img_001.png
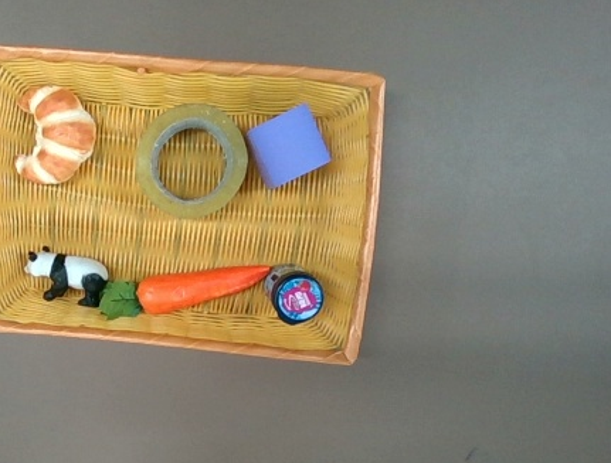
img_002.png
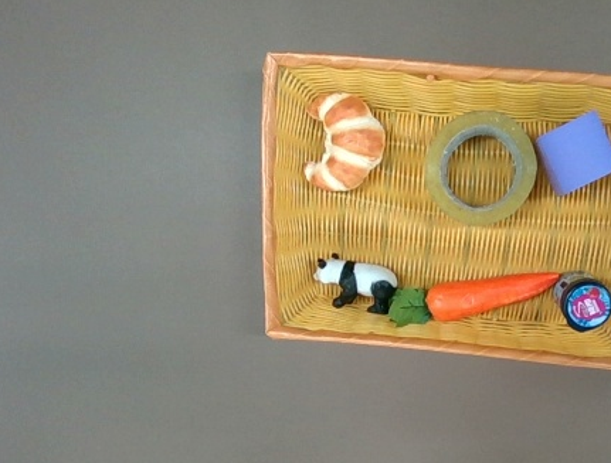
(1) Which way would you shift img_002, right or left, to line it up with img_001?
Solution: Left
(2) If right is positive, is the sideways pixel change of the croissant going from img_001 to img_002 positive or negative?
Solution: Positive
